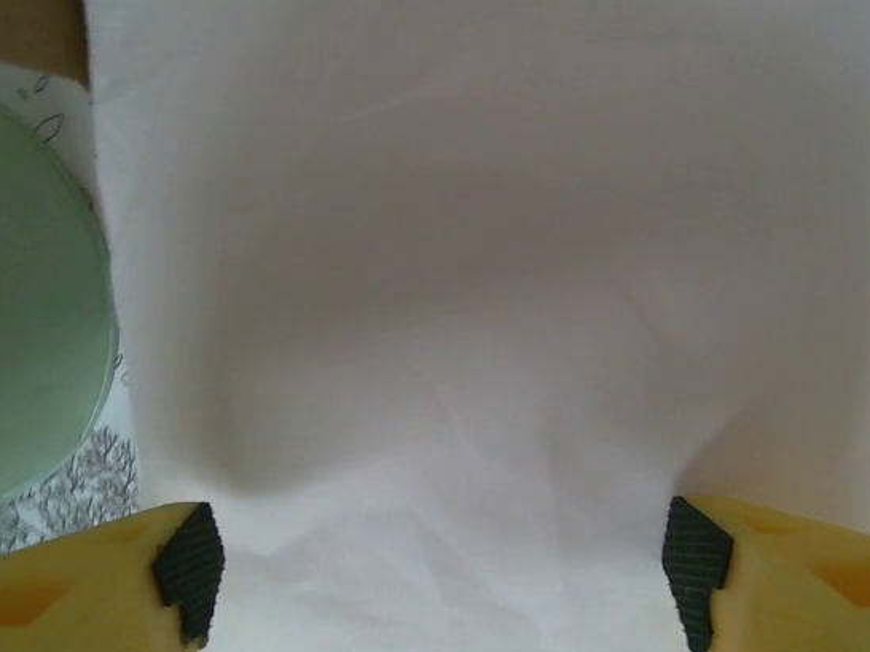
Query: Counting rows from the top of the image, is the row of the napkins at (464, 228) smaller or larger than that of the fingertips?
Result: Smaller.
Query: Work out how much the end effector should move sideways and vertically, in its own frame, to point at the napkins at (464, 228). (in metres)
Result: Right: 0.003 metres / up: 0.042 metres.
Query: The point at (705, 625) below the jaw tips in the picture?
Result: Yes.
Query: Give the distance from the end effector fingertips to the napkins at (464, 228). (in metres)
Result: 0.045 metres.
